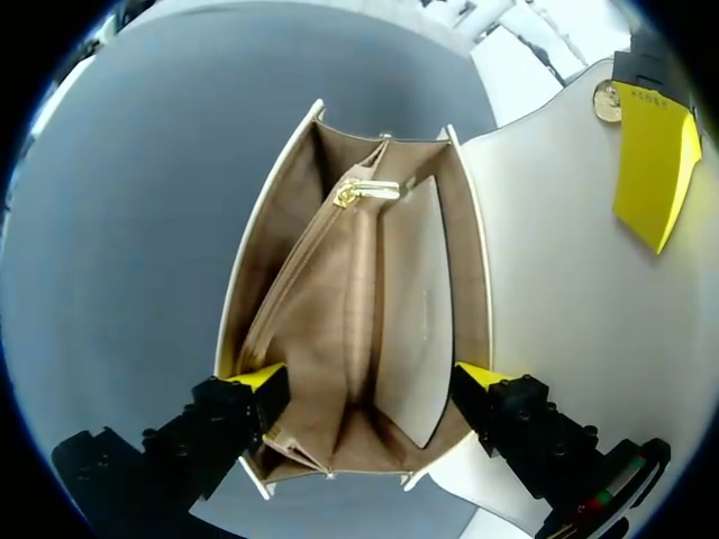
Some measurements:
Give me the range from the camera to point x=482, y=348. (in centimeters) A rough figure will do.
10 centimeters.
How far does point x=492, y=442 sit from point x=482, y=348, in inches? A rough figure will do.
2 inches.
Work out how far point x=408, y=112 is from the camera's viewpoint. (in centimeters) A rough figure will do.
25 centimeters.
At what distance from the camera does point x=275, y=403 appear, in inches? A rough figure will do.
3 inches.
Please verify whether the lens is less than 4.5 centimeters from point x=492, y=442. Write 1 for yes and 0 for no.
0
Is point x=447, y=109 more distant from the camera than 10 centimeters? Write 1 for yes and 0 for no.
1
